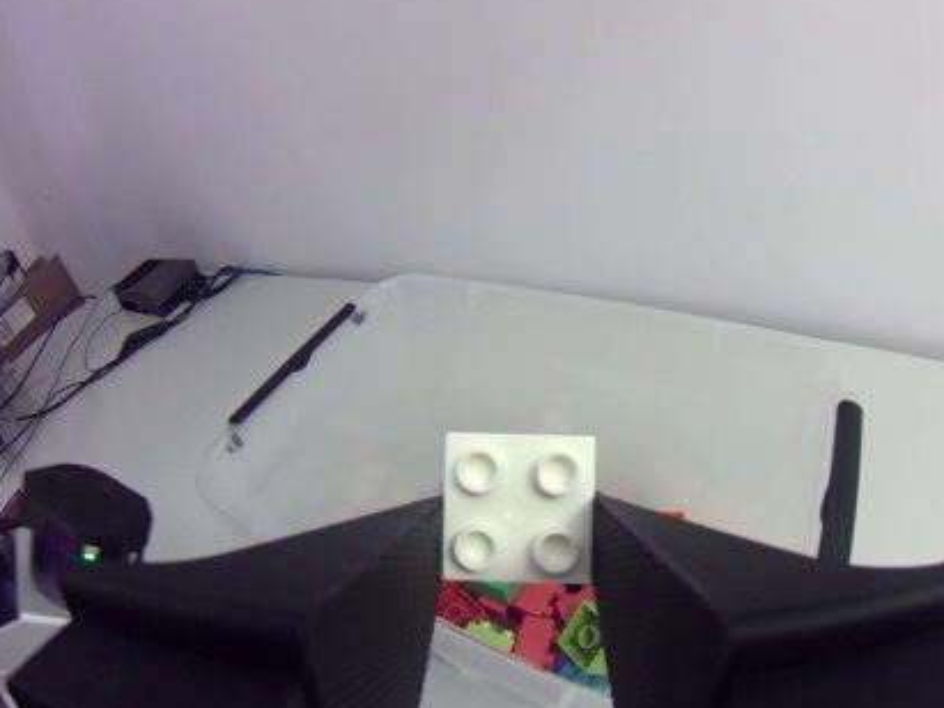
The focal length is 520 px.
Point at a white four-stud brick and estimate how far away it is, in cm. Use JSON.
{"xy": [524, 529], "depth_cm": 10.2}
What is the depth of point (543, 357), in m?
0.302
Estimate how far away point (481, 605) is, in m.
0.306
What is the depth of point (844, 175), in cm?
37.3
